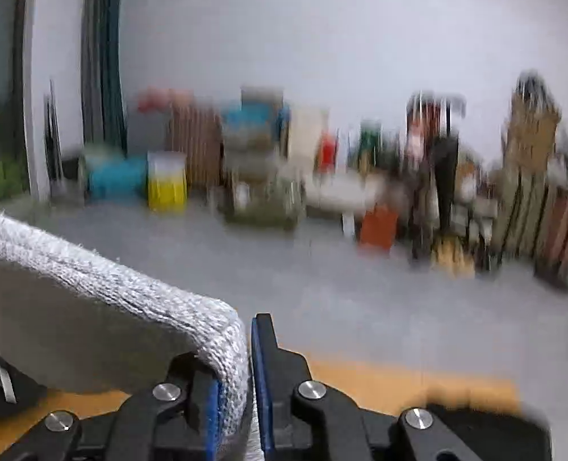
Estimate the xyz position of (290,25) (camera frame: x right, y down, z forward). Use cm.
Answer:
(9.3, -147.4, 220.6)

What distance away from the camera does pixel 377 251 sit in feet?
6.967

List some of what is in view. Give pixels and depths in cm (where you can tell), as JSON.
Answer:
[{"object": "orange worktop", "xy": [388, 380], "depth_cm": 56.2}, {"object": "grey knit garment", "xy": [13, 266]}]

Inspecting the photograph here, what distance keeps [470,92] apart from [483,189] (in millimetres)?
703

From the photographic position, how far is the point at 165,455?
6.1cm

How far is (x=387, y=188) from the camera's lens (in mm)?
2176

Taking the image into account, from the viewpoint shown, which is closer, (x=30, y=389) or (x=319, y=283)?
(x=30, y=389)

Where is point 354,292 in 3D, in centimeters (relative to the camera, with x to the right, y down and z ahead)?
(34.5, 29.9, 165.0)

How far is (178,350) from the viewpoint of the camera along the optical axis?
0.093 meters

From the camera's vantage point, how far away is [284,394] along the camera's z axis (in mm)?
81

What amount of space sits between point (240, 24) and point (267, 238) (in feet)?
5.253

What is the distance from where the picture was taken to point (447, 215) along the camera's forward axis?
196.5 cm

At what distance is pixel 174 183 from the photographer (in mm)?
2294

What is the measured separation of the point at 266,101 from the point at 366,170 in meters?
0.853

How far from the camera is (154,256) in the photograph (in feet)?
5.617

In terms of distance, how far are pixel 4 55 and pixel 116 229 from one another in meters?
1.549

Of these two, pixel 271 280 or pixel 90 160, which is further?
pixel 90 160

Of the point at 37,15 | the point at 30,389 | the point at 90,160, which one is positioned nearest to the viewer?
the point at 30,389
